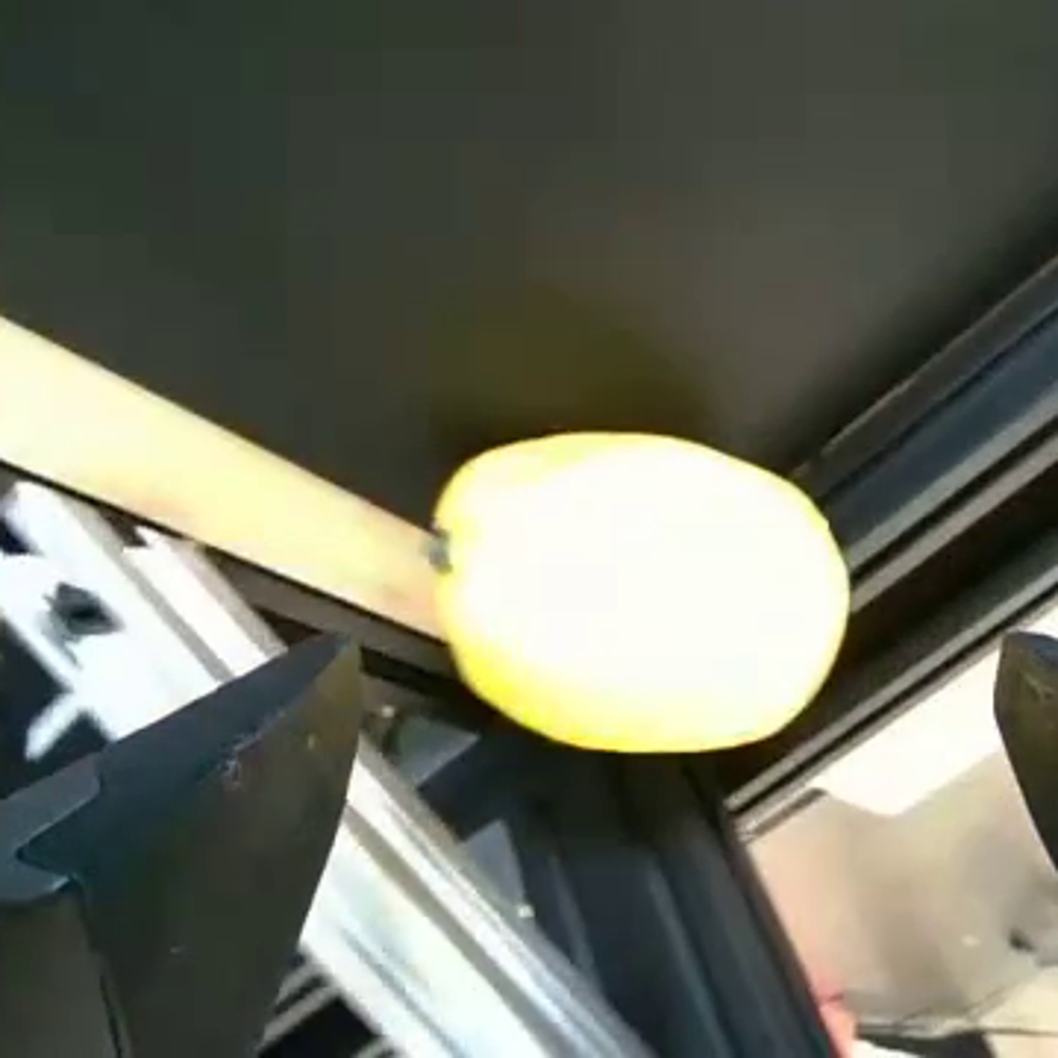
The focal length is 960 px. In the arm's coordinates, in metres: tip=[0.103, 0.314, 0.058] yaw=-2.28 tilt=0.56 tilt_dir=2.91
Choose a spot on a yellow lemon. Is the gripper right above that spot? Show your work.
Yellow lemon: at (639, 598)
Spot straight below the gripper: (566, 355)
Error right in the image ≈ 0.001 m
Error up in the image ≈ -0.020 m
Image right, in the arm's axes = (cos(yaw), sin(yaw)) = (cos(-2.28), sin(-2.28)) = (-0.651, -0.759)
Image up, in the arm's axes = (-sin(yaw), cos(yaw)) = (0.759, -0.651)
Move = error right × image right + error up × image up = 0.001 × (-0.651, -0.759) + (-0.020) × (0.759, -0.651) = (-0.016, 0.012) m
Goal = tip + move = (0.103, 0.314) + (-0.016, 0.012) = (0.087, 0.326) m
Length of the move = √((-0.016)² + 0.012²) = 0.02000 m
Lined up (within 0.02 m)? 0.02000 ≥ 0.02, so no
